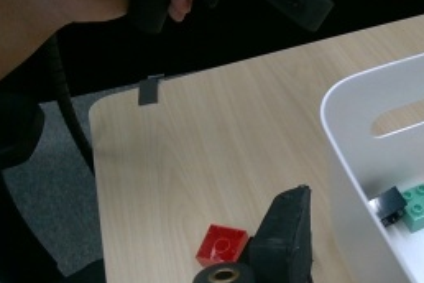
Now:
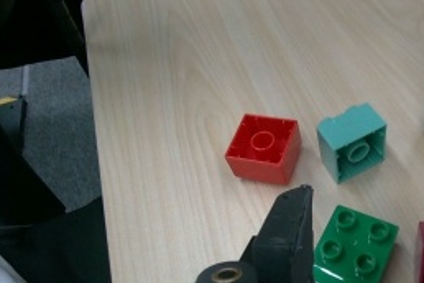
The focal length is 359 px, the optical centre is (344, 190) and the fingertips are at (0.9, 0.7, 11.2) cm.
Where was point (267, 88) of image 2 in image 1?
[229, 195]
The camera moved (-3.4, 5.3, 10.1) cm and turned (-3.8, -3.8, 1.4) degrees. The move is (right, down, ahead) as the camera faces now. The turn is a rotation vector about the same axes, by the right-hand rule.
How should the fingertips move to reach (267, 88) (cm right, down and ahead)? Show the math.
Same point in image 1: (229, 195)
Lens distortion: small
Without the rotation = (229, 195) rotated by (3.8, 3.8, -1.4) degrees = (255, 174)
Shift in y = 174 - 88 = 86 px
Pixels from centre = 174 - 190 = -16 px
Depth = (focal length * move down - pixels from centre * move ahead) / shift = (359 * 5.3 - (-16) * 10.1) / 86 = (1902.7 - (-161.6)) / 86 = 2064.3 / 86 = 24.0 cm
Right of the camera = (x - centre x) * depth / focal length = (267 - 344) * 24.0 / 359 = -5.1 cm
Down from the camera = (y - centre y) * depth / focal length = (88 - 190) * 24.0 / 359 = -6.8 cm
Offset = (right, down, depth) - fingertips = (-5.1, -6.8, 24.0) - (0.9, 0.7, 11.2) = (-6.0, -7.5, 12.8) cm
If I closed now, would that point be between the fingertips? no
